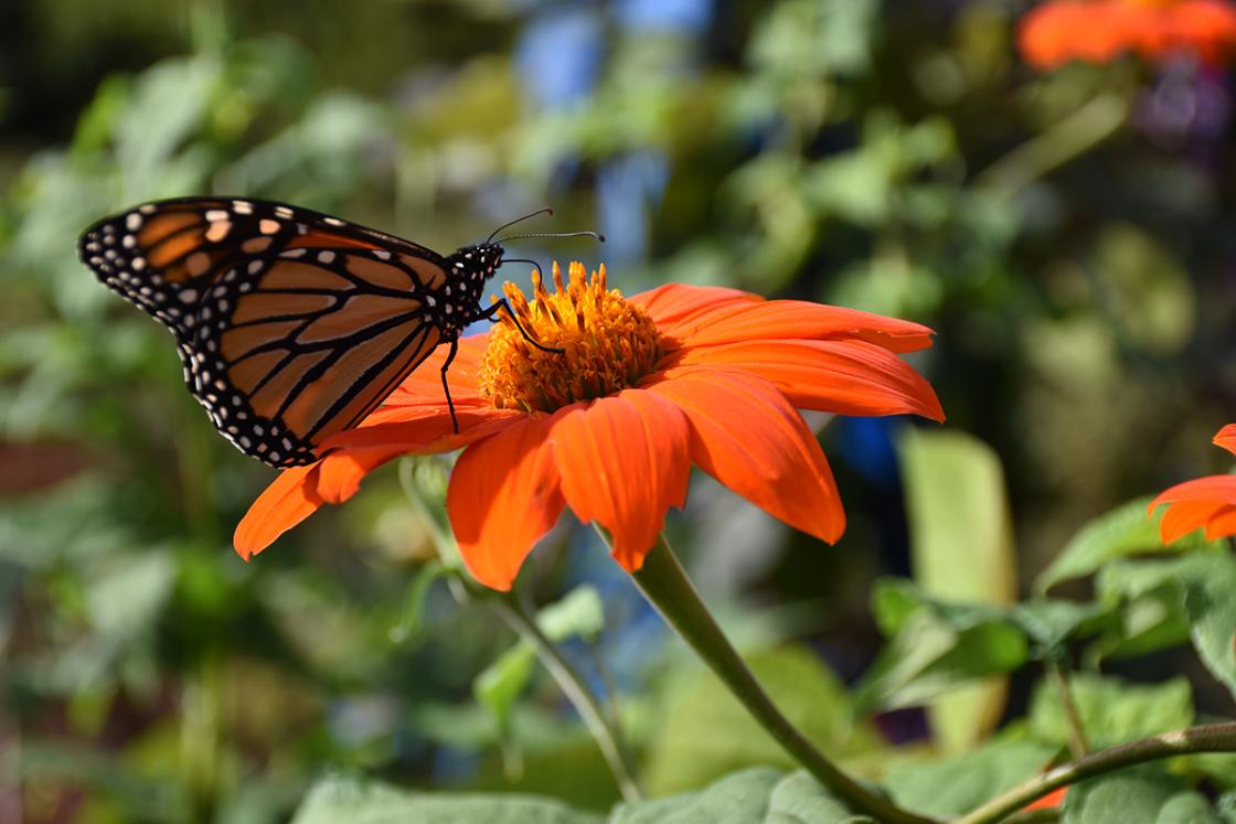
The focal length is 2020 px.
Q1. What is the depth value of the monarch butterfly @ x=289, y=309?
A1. It's roughly 0.276 m from the lens.

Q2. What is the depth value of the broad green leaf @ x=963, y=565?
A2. It's roughly 0.341 m from the lens.

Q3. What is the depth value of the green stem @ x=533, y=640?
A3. It's roughly 0.255 m from the lens.

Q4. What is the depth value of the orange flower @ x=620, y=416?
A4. It's roughly 0.224 m from the lens.

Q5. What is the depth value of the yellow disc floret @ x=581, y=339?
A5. It's roughly 0.256 m from the lens.

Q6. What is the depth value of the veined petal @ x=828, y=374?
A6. It's roughly 0.232 m from the lens.

